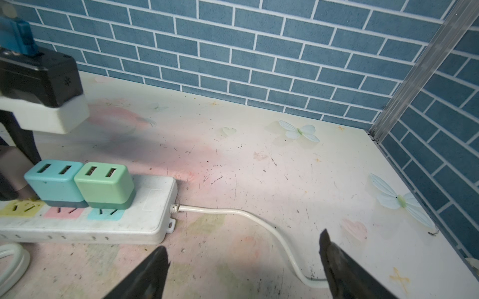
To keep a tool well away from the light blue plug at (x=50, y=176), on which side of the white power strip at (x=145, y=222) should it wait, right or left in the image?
right
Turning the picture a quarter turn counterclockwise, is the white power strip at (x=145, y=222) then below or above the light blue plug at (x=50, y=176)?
above
